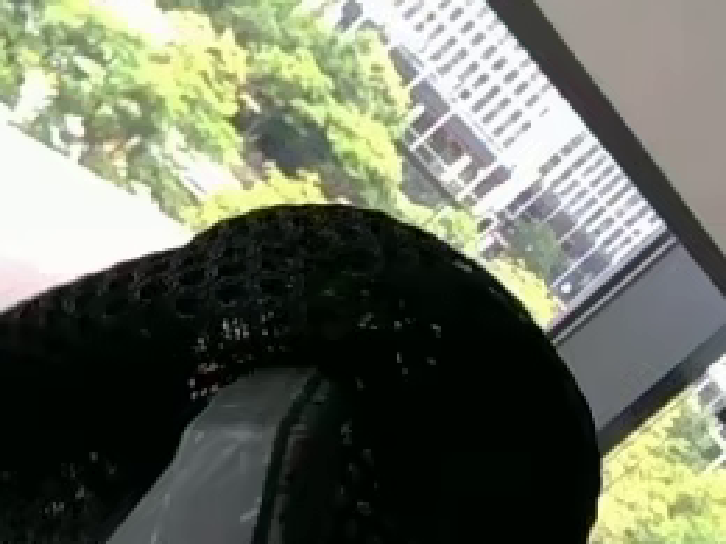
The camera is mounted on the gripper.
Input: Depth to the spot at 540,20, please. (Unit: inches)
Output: Somewhere near 29.8 inches.
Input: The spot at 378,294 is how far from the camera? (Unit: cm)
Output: Close to 10.1 centimeters.
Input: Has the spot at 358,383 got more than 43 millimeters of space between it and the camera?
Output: Yes.
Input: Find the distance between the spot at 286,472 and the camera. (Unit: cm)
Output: About 7.6 centimeters from the camera.
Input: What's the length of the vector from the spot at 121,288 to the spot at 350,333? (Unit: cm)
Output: Around 2.5 centimeters, point to point.
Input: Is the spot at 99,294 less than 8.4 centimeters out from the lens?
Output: No.
